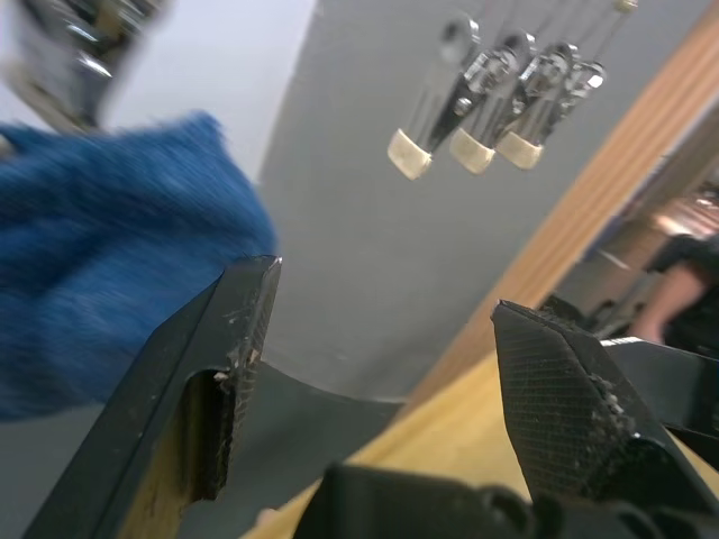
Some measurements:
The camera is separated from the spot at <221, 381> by 6 centimeters.
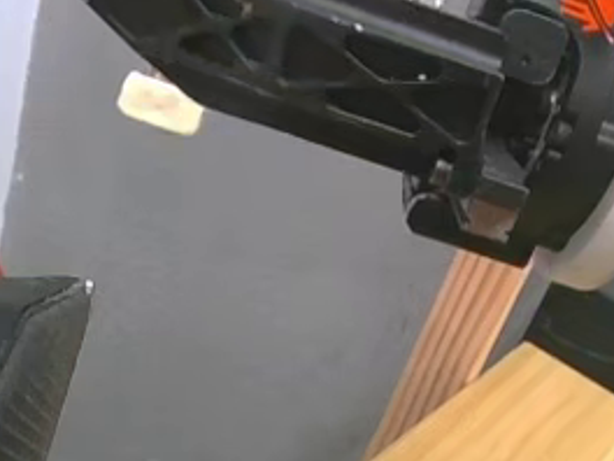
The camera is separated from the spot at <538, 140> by 16 centimeters.
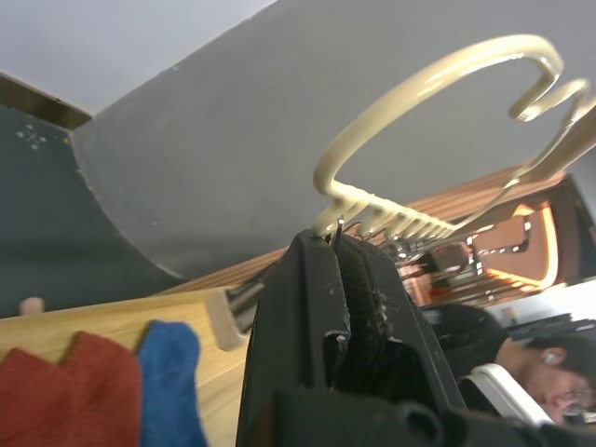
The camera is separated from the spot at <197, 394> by 34 centimeters.
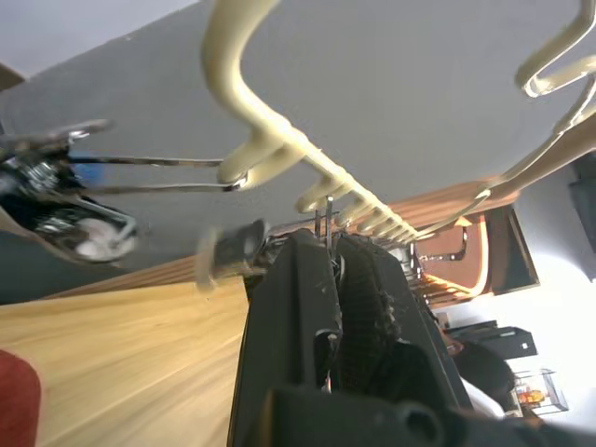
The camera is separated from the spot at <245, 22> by 7 centimeters.
